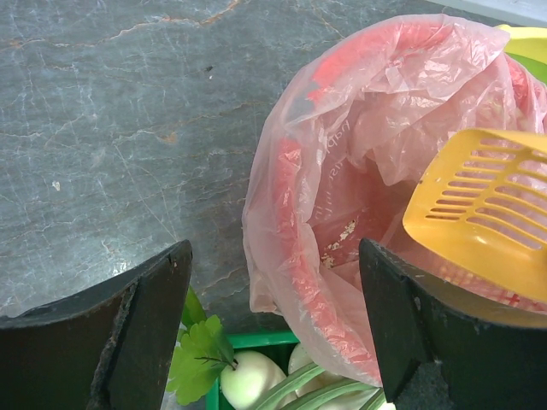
Query: From the wrist camera's view, if the gripper slides right, is it moving toward or away from the leaf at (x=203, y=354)? Answer in JSON.
Result: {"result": "away from"}
Query: Scanning the gripper right-to-left across the camera view, does it line up with the leaf after or before crossing where it is now? Answer in JSON.
Result: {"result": "after"}
